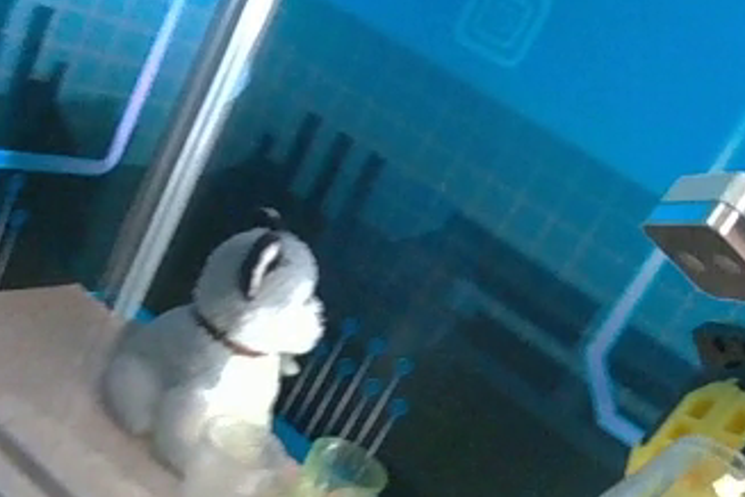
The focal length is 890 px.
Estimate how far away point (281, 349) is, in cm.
79.7
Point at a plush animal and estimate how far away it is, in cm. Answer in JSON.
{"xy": [213, 356], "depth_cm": 77.7}
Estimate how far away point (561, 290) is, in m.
0.841
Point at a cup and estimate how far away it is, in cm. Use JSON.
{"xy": [338, 482], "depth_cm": 76.5}
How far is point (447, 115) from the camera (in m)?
0.871
